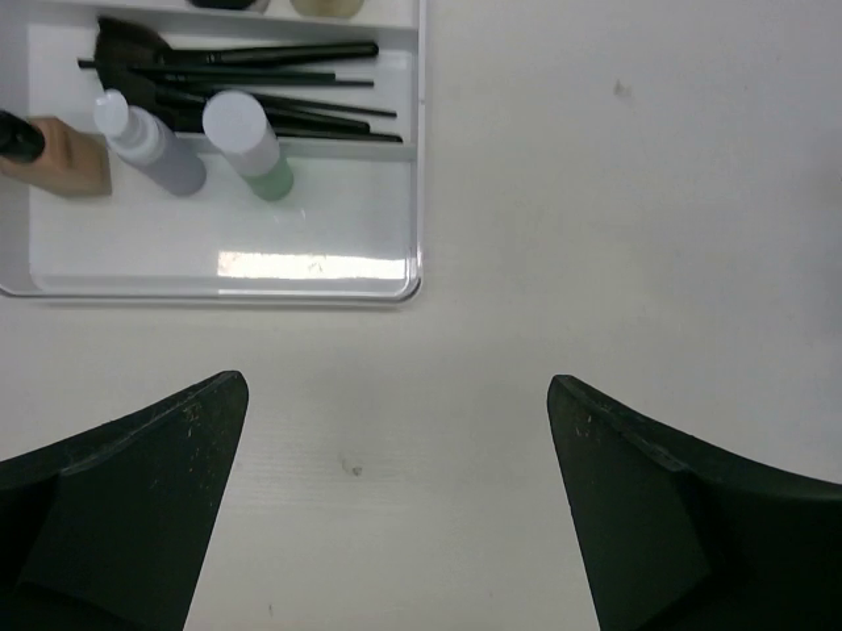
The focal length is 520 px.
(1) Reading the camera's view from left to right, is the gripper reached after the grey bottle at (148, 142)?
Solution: Yes
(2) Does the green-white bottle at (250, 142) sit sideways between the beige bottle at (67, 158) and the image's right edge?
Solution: Yes
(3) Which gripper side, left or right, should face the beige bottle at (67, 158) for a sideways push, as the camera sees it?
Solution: Left
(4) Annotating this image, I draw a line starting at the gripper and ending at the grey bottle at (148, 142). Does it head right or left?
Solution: Left
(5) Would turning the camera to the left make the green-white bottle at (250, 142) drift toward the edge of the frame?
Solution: No
